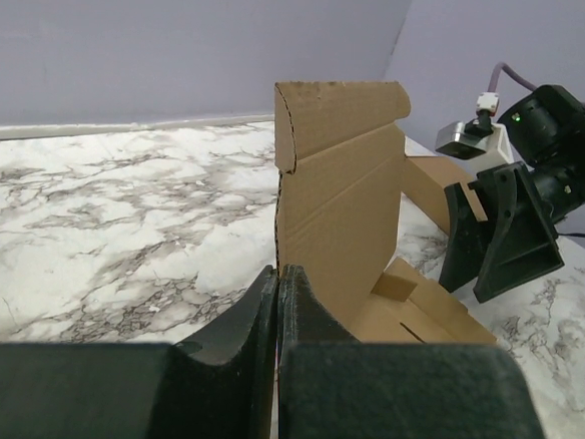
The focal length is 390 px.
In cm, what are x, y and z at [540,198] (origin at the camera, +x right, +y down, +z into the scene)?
(22.9, -1.9, 35.5)

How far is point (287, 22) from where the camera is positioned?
66.1cm

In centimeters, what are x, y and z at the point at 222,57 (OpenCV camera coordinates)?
(-11.0, -25.5, 62.5)

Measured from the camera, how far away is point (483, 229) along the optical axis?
0.40 metres

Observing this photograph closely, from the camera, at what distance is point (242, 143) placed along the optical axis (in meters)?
0.61

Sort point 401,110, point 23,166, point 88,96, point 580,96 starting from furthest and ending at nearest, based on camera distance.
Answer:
point 580,96
point 88,96
point 23,166
point 401,110

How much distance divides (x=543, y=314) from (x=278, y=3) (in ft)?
1.92

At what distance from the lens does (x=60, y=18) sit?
18.32 inches

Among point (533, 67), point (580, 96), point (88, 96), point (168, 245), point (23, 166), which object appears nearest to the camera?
point (168, 245)

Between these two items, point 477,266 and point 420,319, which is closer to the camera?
point 420,319

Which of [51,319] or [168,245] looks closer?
[51,319]

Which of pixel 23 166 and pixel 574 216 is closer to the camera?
pixel 23 166

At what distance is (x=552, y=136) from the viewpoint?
389 millimetres

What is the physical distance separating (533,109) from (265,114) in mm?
451

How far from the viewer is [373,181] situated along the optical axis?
24.7cm

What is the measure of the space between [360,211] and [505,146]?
9.28 inches

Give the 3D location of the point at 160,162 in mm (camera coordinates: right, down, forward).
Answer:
(-169, -72, 509)

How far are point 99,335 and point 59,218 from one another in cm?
14.7

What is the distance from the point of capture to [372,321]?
1.099 feet

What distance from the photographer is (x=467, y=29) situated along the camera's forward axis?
74.2 centimetres

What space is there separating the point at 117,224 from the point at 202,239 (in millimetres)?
86

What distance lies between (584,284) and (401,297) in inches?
13.94

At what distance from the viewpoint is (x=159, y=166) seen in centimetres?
50.2
